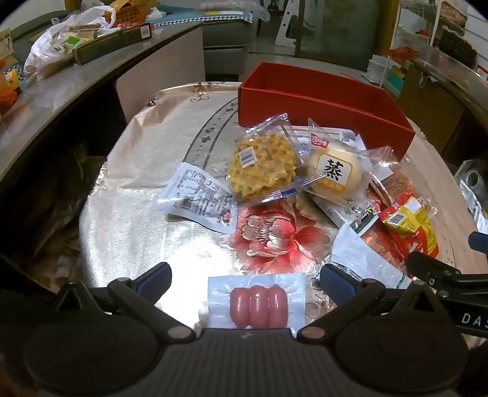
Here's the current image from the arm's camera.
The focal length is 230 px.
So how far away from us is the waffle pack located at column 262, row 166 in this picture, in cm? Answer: roughly 23.1 cm
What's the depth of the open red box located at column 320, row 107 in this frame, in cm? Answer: roughly 29.5 cm
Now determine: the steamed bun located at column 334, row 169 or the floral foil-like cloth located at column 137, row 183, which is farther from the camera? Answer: the floral foil-like cloth
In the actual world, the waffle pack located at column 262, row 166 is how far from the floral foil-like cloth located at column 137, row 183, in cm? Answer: roughly 17.0 cm
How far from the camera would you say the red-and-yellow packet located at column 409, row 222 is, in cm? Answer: roughly 22.1 cm
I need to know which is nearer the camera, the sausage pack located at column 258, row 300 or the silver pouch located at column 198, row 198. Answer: the sausage pack
